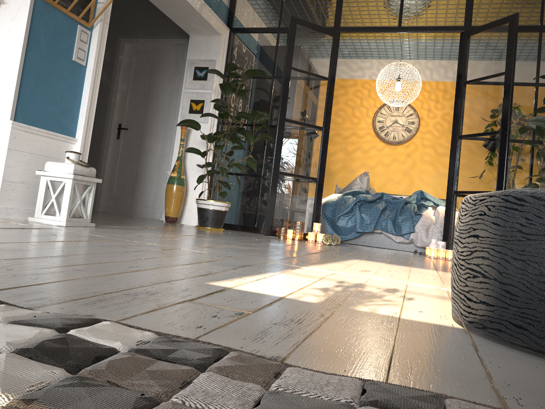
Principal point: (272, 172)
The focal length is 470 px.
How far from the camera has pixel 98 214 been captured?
5270 mm

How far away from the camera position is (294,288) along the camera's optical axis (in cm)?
148

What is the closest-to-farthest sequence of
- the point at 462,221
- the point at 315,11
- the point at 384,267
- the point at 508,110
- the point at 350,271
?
the point at 462,221, the point at 350,271, the point at 384,267, the point at 508,110, the point at 315,11

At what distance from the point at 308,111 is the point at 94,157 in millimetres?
2946

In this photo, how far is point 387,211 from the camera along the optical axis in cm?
540

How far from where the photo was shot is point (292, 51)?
4934 mm

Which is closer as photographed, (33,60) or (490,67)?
(33,60)

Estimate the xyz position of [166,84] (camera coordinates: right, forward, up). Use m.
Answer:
(-1.37, 6.08, 1.13)

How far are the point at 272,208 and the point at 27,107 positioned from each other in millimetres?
2500

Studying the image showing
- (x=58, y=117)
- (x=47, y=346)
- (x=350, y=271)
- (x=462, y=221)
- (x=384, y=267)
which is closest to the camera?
(x=47, y=346)

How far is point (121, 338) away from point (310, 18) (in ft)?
16.9

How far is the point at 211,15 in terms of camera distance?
204 inches

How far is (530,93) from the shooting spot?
15.1 ft

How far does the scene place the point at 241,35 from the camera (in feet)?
18.4

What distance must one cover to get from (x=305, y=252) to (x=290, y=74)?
2.38m

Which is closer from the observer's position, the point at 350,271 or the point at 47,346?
the point at 47,346

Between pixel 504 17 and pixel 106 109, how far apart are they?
15.5 feet

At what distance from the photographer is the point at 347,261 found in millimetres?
2821

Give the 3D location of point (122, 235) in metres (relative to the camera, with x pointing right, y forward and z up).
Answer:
(-0.87, 2.71, -0.36)

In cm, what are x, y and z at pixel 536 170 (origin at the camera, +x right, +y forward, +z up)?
(252, 450, 2)

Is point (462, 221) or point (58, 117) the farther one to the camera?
point (58, 117)

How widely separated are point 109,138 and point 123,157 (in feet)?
1.00

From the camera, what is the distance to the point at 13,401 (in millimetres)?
437
